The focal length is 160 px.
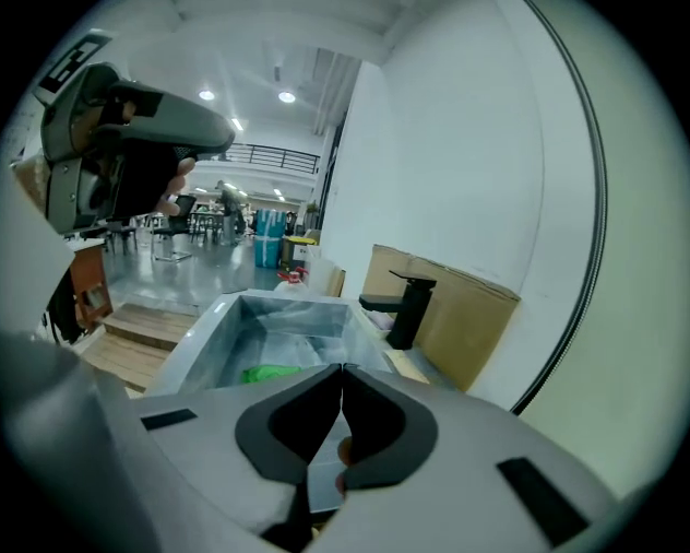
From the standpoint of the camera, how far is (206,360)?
22.8 cm

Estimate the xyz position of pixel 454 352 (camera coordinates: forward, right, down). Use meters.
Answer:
(0.295, 0.238, 0.163)

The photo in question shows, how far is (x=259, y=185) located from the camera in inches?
204.25

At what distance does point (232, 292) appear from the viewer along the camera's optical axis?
1.398 ft

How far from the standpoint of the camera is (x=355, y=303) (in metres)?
0.552

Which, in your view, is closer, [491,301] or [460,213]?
[491,301]

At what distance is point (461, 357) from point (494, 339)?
82mm

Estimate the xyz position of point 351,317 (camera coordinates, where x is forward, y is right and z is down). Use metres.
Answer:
(0.502, 0.019, 0.129)

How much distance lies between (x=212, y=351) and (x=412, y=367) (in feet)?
1.298

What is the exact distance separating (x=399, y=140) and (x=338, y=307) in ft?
2.765

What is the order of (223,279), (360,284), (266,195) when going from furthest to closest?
(266,195)
(223,279)
(360,284)

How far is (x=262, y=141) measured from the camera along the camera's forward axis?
4558 mm

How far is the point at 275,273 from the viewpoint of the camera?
2366 millimetres

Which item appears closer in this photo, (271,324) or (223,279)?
(271,324)

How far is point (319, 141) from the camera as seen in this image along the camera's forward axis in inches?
200.13

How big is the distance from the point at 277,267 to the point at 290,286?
177.2 cm

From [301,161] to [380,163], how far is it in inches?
234.98

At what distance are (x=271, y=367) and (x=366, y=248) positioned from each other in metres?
0.716

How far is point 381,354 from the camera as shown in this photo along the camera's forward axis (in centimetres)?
32.4

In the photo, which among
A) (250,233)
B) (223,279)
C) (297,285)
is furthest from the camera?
(250,233)

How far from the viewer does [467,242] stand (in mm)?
335

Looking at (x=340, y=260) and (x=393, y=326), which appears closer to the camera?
(x=393, y=326)

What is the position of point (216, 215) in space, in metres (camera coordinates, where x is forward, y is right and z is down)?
(3.206, -3.057, -1.464)
